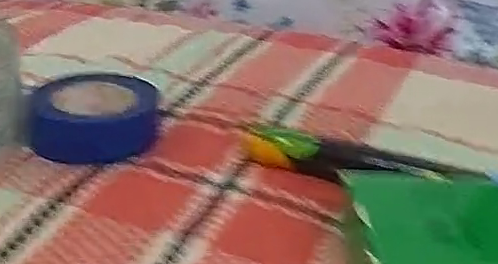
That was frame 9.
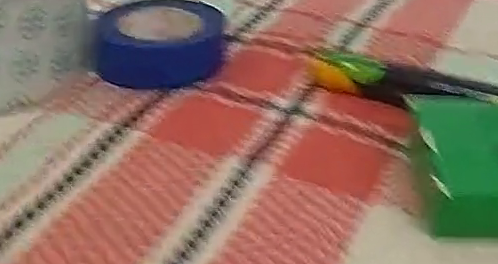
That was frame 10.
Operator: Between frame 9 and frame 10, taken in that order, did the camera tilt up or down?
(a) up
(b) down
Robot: (b)
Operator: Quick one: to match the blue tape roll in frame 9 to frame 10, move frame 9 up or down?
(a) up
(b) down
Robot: (a)
